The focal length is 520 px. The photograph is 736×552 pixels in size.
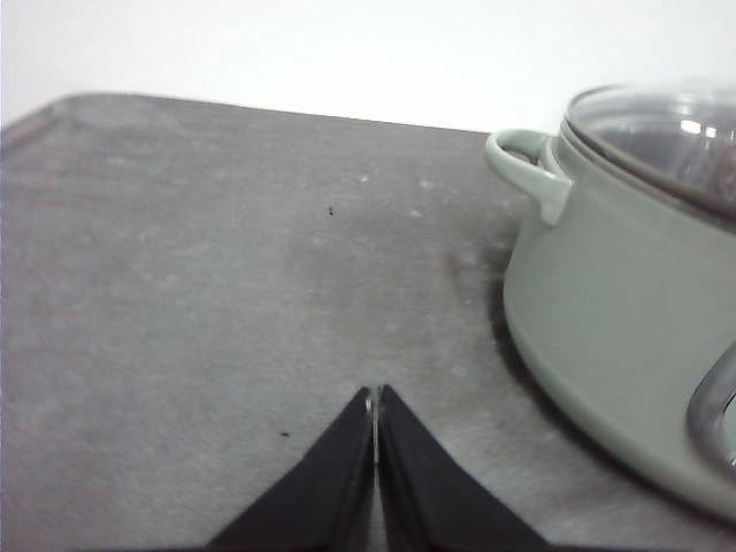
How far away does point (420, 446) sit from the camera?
8.4 centimetres

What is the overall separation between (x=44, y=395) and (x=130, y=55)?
0.529 m

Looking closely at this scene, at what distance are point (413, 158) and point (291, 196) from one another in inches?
7.27

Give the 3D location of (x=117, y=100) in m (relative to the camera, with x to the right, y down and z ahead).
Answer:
(-0.332, -0.219, 0.658)

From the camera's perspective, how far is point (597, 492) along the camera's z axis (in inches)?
9.85

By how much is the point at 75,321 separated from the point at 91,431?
0.089 metres

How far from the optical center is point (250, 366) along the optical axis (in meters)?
0.295

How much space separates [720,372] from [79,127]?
619 mm

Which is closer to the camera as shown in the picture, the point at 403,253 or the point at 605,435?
the point at 605,435

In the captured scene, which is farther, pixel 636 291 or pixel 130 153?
pixel 130 153

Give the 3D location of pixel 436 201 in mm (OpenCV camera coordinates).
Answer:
(53, -73, 515)

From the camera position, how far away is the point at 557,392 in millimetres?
267

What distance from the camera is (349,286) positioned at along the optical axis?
0.372m

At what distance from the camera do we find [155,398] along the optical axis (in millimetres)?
267

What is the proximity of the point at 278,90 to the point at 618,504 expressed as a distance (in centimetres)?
60.9

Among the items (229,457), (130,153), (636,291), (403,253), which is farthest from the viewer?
(130,153)

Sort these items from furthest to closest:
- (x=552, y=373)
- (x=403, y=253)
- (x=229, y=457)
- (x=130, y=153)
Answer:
(x=130, y=153) > (x=403, y=253) > (x=552, y=373) > (x=229, y=457)

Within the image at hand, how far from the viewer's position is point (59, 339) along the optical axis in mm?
293

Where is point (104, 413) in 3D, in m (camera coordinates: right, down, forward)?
(-0.135, 0.067, 0.255)

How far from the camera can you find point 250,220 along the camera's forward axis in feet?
1.435

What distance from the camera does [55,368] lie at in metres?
0.275

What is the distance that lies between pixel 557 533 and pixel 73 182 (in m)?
0.454

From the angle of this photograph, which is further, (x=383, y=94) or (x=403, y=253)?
(x=383, y=94)
